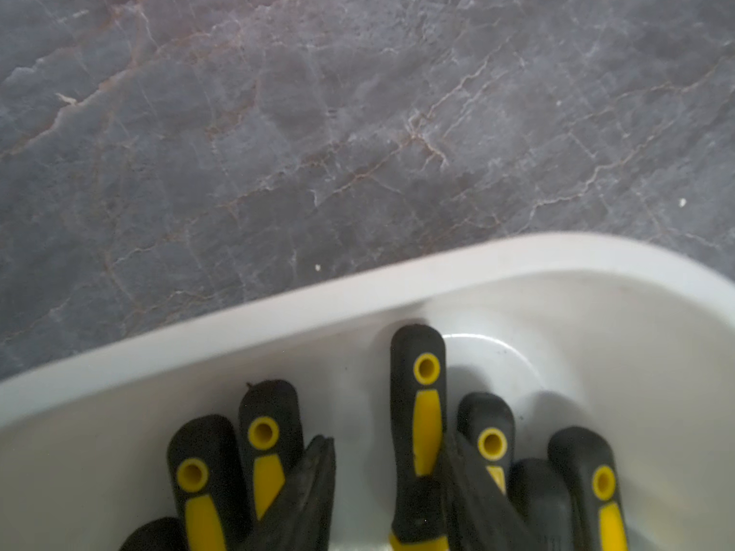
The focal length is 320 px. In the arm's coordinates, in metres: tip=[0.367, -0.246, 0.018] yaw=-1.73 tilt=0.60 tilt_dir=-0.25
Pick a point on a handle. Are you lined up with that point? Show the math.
Handle: at (416, 347)
Where the gripper would land if it went straight down: (386, 445)
Error right in the image ≈ 0.009 m
Error up in the image ≈ 0.028 m
Image right, in the arm's axes = (cos(yaw), sin(yaw)) = (cos(-1.73), sin(-1.73)) = (-0.159, -0.987)
Image up, in the arm's axes = (-sin(yaw), cos(yaw)) = (0.987, -0.159)
Move = error right × image right + error up × image up = 0.009 × (-0.159, -0.987) + 0.028 × (0.987, -0.159) = (0.026, -0.013) m
Goal = tip + move = (0.367, -0.246) + (0.026, -0.013) = (0.393, -0.259) m
Distance to move = √(0.026² + (-0.013)²) = 0.029 m
Lined up (within 0.02 m)? 0.029 ≥ 0.02, so no
